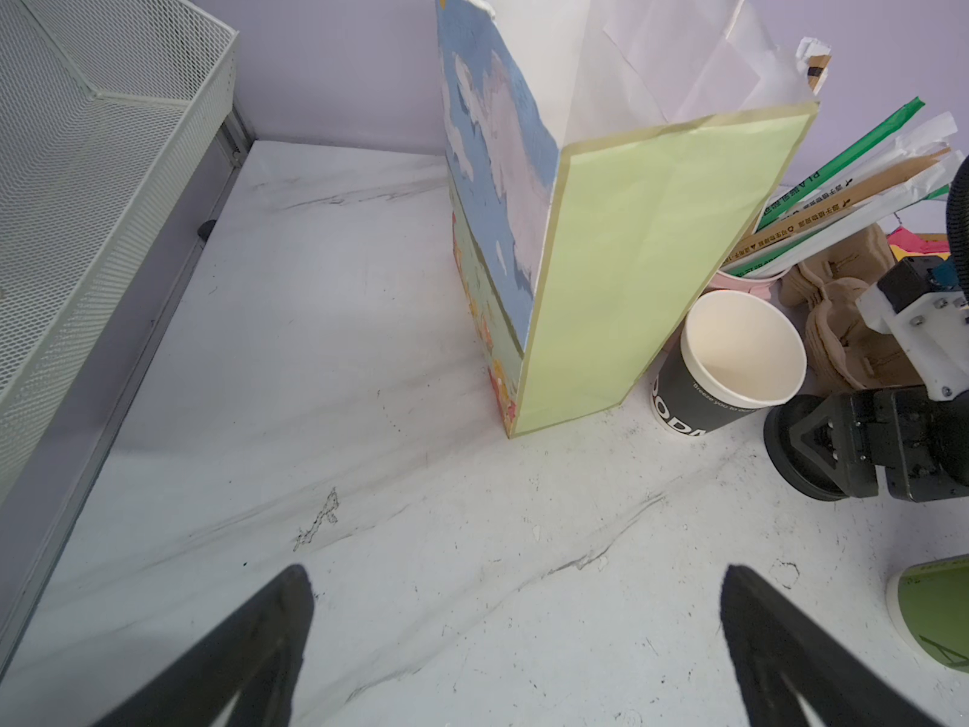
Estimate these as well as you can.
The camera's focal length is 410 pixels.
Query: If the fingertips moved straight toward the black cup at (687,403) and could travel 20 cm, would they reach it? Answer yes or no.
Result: no
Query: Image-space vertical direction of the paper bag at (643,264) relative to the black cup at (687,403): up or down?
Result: up
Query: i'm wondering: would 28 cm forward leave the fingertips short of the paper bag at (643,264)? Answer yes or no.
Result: no
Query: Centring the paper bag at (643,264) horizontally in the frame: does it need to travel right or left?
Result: left
